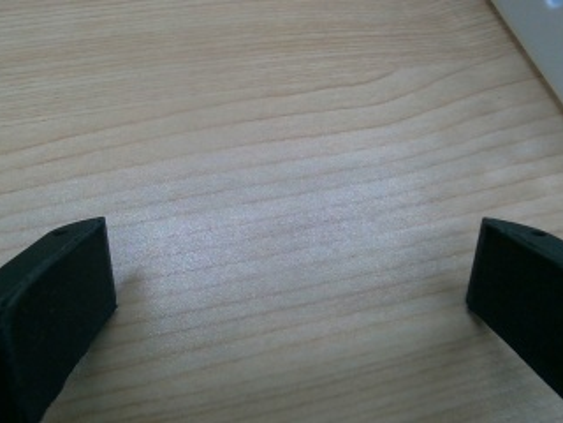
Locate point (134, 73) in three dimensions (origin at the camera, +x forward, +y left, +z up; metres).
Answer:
(0.143, 0.057, 0.053)

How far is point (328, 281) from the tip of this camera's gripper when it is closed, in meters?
0.021

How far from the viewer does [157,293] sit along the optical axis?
0.112 meters

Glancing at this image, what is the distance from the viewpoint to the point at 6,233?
112 millimetres

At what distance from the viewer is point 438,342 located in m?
0.117

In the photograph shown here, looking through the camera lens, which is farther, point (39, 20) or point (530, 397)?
point (39, 20)

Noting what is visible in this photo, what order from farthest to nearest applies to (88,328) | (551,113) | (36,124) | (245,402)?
(551,113) → (36,124) → (245,402) → (88,328)

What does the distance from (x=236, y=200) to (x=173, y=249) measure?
0.026 meters

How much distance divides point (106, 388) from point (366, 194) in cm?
9.9

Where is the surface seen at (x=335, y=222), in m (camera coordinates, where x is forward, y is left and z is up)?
(0.128, -0.017, -0.004)

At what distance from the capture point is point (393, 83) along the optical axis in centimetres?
15.5

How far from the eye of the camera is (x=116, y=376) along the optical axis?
0.101 metres

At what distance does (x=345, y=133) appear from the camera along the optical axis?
0.469 feet

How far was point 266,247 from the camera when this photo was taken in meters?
0.122

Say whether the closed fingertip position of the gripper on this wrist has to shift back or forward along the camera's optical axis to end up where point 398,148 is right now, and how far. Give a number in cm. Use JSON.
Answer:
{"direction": "forward", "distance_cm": 2.9}

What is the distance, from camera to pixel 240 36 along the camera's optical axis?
0.515ft

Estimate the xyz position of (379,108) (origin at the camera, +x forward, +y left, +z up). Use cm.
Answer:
(14.9, -3.7, 3.9)

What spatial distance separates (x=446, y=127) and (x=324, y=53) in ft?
0.184

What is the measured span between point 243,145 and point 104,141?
0.049 m

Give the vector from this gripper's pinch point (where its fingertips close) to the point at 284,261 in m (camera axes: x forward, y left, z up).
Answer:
(0.007, 0.000, -0.008)

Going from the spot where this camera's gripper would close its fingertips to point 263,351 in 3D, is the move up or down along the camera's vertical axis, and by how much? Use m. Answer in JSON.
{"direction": "down", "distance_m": 0.033}

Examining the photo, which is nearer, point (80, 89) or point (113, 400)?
point (113, 400)

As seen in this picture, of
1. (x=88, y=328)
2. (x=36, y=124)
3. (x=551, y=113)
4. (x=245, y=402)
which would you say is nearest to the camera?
(x=88, y=328)

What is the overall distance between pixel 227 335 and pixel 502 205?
104 millimetres

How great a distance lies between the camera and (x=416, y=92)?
0.155 metres

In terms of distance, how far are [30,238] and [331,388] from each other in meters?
0.101
